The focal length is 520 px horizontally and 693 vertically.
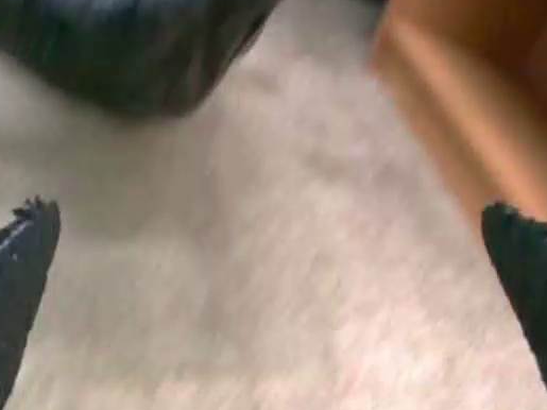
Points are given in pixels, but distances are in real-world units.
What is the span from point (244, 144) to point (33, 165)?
0.777ft

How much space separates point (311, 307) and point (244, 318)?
71 mm

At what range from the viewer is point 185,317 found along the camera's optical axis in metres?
0.413

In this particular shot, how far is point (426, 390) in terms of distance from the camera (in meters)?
0.469

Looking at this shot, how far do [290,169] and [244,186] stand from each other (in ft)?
0.245

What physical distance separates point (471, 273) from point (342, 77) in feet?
1.016

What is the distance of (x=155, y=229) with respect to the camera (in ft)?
1.508

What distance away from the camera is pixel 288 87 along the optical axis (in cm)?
72.3

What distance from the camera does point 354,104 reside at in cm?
76.6

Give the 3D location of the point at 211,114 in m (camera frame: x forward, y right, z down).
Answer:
(0.610, -0.074, -0.080)

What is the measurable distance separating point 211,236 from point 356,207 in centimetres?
19.7

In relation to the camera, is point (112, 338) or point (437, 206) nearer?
point (112, 338)

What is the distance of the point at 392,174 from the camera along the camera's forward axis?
2.244 feet

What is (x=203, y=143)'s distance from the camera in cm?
56.6

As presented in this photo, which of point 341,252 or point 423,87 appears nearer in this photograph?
point 341,252

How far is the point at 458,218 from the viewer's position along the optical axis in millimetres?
677

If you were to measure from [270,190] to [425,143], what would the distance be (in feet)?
0.953

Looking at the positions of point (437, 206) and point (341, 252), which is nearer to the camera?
point (341, 252)

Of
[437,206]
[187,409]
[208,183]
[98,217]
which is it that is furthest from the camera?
[437,206]

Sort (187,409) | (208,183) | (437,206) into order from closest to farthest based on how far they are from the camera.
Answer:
(187,409), (208,183), (437,206)

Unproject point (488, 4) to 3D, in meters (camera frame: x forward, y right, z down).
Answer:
(0.874, 0.347, -0.244)

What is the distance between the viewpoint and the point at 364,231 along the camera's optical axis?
1.920 ft

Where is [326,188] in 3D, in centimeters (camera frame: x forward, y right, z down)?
(60.7, 6.0, -1.4)
